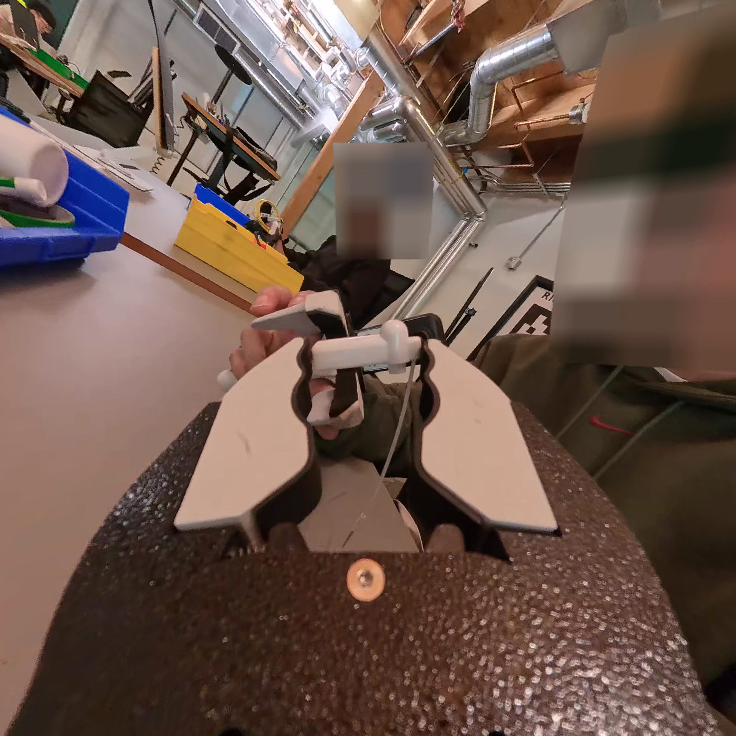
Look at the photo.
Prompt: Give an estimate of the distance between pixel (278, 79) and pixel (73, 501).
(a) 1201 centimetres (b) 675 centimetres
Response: b

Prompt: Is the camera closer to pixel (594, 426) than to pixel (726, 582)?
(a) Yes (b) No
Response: b

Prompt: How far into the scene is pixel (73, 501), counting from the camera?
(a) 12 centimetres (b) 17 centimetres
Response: b

